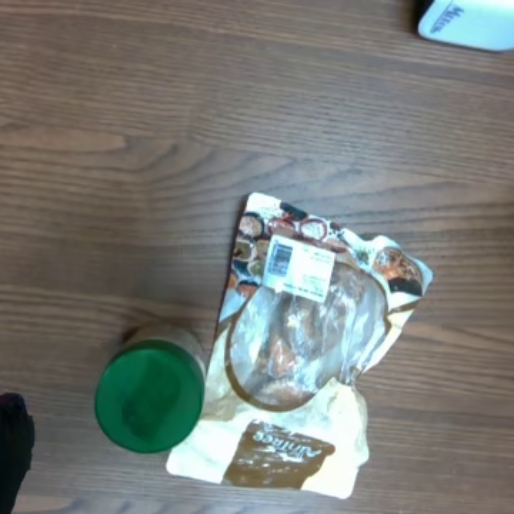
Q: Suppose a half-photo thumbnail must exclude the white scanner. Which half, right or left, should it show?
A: left
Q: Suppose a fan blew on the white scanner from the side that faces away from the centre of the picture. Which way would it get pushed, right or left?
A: left
